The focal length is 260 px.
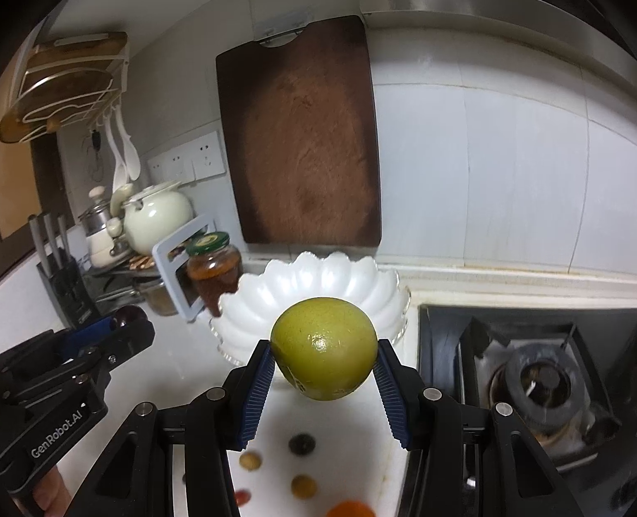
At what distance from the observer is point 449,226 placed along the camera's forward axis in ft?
1.286

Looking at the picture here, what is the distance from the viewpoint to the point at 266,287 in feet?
1.469

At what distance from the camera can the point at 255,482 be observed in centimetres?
18.1

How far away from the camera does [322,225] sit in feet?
1.412

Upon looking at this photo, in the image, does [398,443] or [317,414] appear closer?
[398,443]

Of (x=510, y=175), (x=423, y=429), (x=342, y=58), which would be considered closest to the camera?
(x=423, y=429)

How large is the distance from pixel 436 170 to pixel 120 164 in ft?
2.127

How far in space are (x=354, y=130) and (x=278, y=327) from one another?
329 millimetres

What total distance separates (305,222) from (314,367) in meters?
0.365

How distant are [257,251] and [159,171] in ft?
1.083

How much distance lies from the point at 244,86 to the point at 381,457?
1.828ft

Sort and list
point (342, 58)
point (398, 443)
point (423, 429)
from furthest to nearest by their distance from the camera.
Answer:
point (342, 58) → point (398, 443) → point (423, 429)

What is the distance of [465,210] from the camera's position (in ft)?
1.212

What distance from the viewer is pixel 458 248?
404 mm

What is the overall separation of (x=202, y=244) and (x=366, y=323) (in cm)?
37.3

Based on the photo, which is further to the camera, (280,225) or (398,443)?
(280,225)

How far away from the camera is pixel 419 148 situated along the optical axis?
13.76 inches

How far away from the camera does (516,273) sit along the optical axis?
1.213 ft

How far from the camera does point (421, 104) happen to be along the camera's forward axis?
0.314 metres

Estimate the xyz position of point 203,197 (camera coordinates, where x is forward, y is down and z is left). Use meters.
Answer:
(0.521, -0.139, 0.258)

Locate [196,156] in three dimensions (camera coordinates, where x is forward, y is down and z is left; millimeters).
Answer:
(469, -222, 260)

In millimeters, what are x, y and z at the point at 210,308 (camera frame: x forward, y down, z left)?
(436, 91, 201)

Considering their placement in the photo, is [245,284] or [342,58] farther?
[245,284]
